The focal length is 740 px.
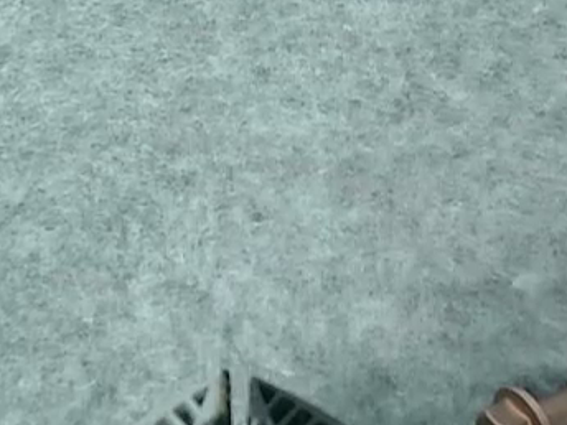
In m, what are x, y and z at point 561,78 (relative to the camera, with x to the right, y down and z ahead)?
(0.077, -0.037, 0.208)

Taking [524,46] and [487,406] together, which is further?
[524,46]

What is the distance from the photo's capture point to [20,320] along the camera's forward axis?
6.99 inches

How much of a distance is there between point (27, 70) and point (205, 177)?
0.210 feet

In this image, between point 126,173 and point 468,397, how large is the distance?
4.07 inches

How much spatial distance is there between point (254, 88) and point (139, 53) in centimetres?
3.6

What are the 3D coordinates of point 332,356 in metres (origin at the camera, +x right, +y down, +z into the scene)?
(0.011, 0.033, 0.169)

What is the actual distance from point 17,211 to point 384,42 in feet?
0.363

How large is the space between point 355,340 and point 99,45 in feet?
0.380

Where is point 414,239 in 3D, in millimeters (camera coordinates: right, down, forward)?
(32, 7, 183)

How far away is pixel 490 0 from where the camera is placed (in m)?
0.225

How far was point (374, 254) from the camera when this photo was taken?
0.181 metres

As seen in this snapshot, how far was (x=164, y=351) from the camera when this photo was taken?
0.563ft

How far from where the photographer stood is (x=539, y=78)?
0.684ft

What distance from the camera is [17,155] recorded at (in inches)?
7.99

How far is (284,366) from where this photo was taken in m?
0.168

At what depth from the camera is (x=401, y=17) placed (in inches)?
8.75

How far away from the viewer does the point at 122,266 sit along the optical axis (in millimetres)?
184
